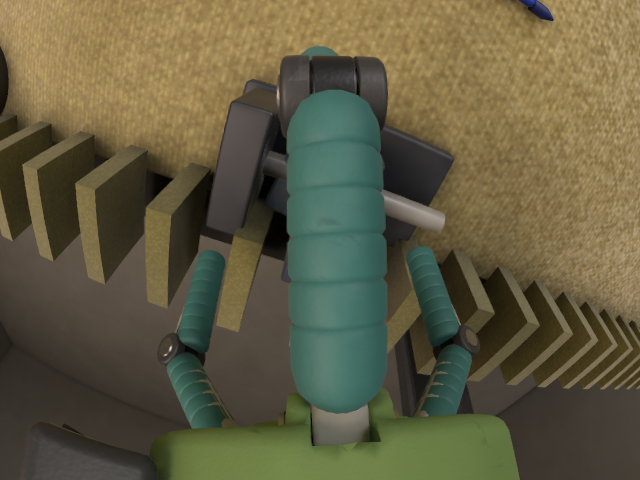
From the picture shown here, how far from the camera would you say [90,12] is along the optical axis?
0.475ft

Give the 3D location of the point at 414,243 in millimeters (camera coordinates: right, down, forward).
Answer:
(69, 3, 229)

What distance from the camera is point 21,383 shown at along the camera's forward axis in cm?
197.3

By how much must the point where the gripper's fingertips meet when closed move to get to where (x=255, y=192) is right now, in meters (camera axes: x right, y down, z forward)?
(-0.035, -0.014, 0.048)

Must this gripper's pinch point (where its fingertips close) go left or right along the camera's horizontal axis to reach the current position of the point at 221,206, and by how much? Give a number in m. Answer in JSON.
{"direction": "left", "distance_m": 0.051}

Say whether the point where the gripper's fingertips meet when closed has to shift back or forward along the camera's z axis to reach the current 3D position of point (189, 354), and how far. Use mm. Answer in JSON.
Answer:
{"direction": "back", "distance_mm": 20}

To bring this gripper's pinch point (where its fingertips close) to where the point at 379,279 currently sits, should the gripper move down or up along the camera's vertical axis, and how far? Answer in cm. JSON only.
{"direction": "down", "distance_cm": 1.8}

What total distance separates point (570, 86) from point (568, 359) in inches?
9.69

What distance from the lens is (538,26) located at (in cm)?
14.2

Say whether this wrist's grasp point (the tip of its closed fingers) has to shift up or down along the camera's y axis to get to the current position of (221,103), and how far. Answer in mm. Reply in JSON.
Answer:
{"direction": "up", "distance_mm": 76}

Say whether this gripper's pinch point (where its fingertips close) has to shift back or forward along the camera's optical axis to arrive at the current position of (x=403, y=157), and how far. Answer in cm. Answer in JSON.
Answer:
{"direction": "forward", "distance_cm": 6.2}

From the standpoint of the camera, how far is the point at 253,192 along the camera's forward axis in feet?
0.55

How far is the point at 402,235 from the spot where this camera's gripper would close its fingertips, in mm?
113

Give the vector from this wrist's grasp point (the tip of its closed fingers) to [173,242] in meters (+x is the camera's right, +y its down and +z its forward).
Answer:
(-0.087, 0.015, 0.049)

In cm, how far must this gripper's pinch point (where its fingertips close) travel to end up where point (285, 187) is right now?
5.9

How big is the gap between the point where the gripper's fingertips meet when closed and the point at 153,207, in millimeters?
96

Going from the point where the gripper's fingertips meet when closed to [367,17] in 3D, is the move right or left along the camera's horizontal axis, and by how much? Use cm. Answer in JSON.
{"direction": "right", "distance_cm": 2.9}

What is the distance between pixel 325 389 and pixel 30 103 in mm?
320

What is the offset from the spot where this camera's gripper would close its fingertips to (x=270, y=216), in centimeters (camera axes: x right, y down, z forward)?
(-2.9, -0.1, 6.2)

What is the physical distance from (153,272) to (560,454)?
2598 millimetres
